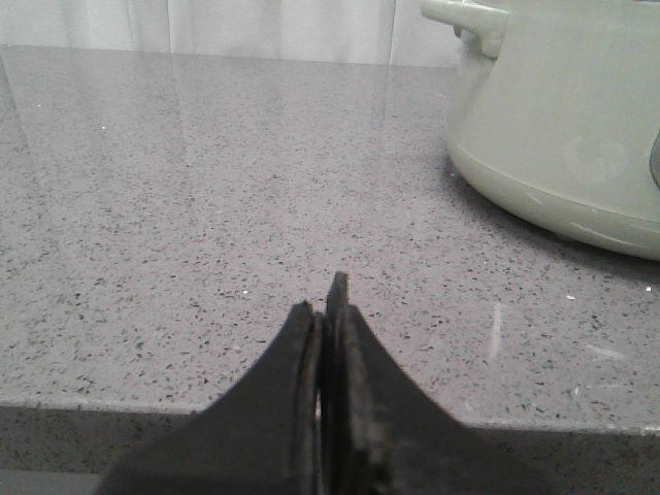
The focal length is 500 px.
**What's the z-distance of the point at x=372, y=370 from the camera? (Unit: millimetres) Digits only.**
87

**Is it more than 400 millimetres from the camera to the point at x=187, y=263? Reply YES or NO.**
NO

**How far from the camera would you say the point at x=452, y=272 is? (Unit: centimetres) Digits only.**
26.5

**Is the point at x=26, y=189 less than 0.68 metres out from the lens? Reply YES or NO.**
YES

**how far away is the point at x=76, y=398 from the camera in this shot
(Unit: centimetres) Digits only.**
18.4

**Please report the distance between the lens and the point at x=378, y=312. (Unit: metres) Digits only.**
0.234

